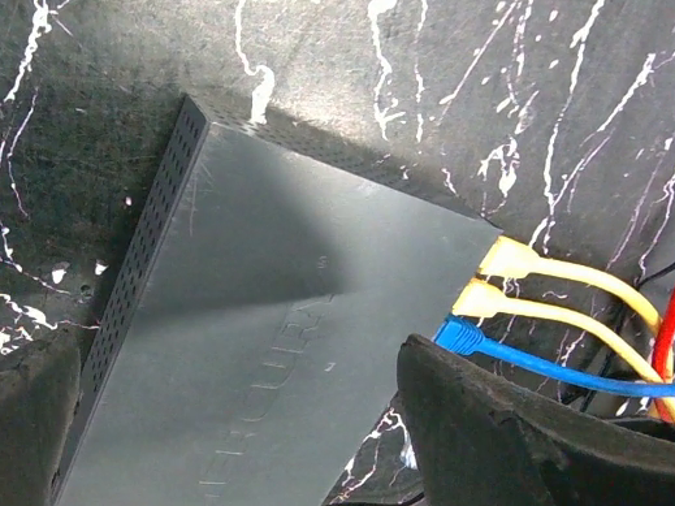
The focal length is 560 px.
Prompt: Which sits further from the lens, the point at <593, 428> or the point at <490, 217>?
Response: the point at <490, 217>

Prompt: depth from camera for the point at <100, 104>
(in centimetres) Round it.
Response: 14 centimetres

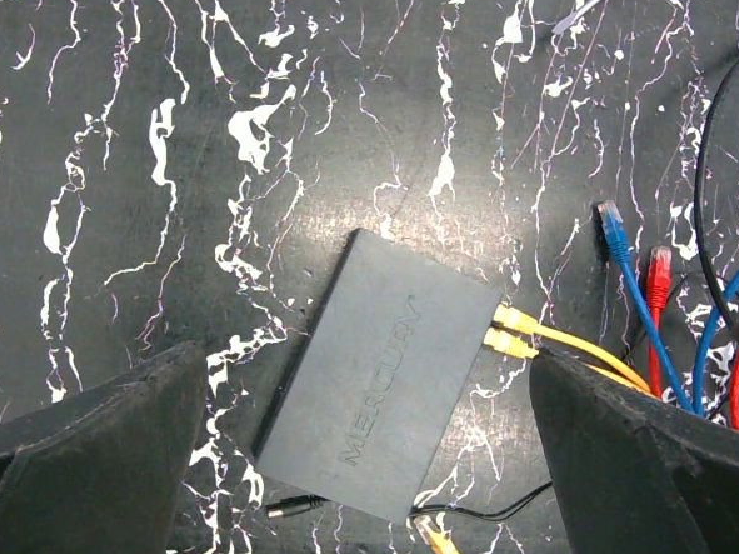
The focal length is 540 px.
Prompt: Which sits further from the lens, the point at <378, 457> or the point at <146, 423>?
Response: the point at <378, 457>

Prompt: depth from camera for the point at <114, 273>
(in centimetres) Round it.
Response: 33 centimetres

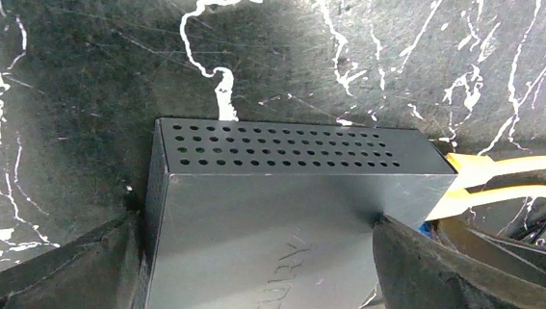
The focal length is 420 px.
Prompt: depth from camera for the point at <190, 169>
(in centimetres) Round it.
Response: 11 centimetres

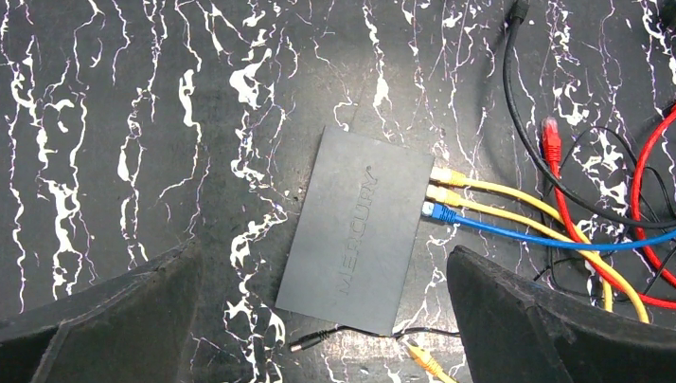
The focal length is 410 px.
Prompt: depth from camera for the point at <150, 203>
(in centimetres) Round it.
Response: 35 centimetres

